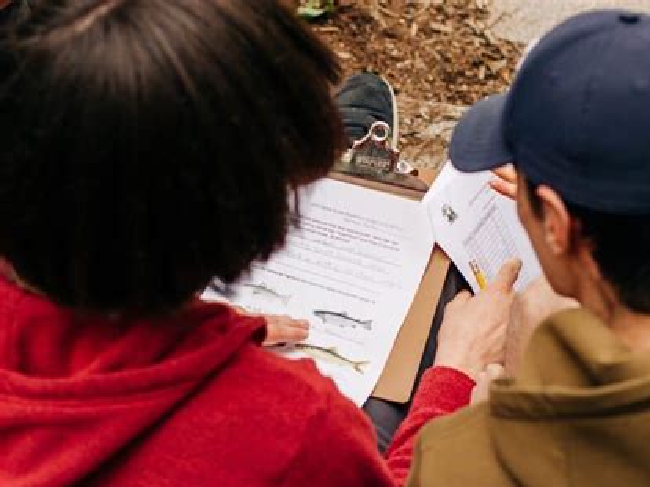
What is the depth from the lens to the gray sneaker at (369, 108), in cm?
260.7
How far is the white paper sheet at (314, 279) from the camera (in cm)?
226.8
